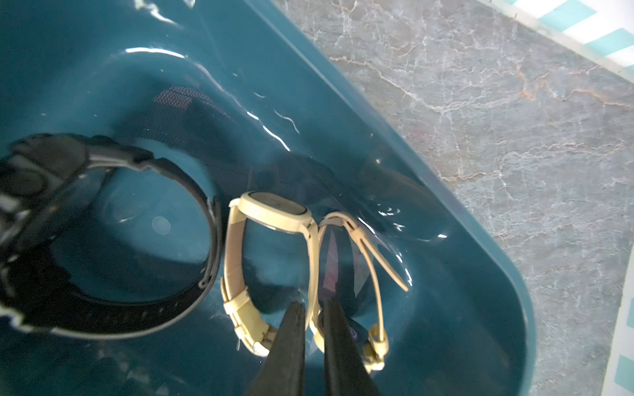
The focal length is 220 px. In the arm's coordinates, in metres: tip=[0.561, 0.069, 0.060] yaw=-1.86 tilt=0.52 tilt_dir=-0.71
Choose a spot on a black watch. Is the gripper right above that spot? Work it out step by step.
Black watch: at (49, 187)
Going straight down, the gripper lands at: (306, 302)
Offset right in the image ≈ -0.092 m
Offset up in the image ≈ 0.051 m
Image right, in the arm's axes = (cos(yaw), sin(yaw)) = (cos(-1.86), sin(-1.86)) = (-0.285, -0.958)
Image up, in the arm's axes = (-sin(yaw), cos(yaw)) = (0.958, -0.285)
Move = offset right · image right + offset up · image up = -0.092 · (-0.285, -0.958) + 0.051 · (0.958, -0.285) = (0.075, 0.074) m
Target = tip + move = (0.561, 0.069) + (0.075, 0.074) = (0.636, 0.143) m
Distance to move = √(0.075² + 0.074²) = 0.105 m
Lined up (within 0.02 m)? 0.105 ≥ 0.02, so no
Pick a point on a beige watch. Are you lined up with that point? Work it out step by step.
Beige watch: at (265, 208)
Going straight down, the gripper lands at: (306, 302)
Offset right in the image ≈ -0.020 m
Offset up in the image ≈ 0.044 m
Image right, in the arm's axes = (cos(yaw), sin(yaw)) = (cos(-1.86), sin(-1.86)) = (-0.285, -0.958)
Image up, in the arm's axes = (-sin(yaw), cos(yaw)) = (0.958, -0.285)
Move = offset right · image right + offset up · image up = -0.020 · (-0.285, -0.958) + 0.044 · (0.958, -0.285) = (0.048, 0.007) m
Target = tip + move = (0.561, 0.069) + (0.048, 0.007) = (0.609, 0.076) m
Distance to move = √(0.048² + 0.007²) = 0.049 m
Lined up (within 0.02 m)? 0.049 ≥ 0.02, so no
